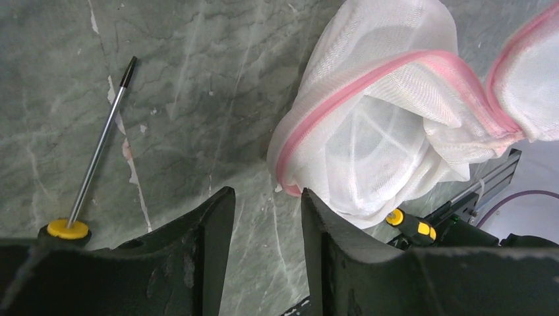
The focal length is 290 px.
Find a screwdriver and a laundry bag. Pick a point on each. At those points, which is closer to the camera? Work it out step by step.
Screwdriver: at (418, 230), depth ≈ 31.0 cm
Laundry bag: at (373, 118), depth ≈ 20.5 cm
Depths: 20.5 < 31.0
Closer to the camera: laundry bag
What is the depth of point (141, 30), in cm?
11.5
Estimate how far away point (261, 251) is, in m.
0.208
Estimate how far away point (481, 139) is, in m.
0.185
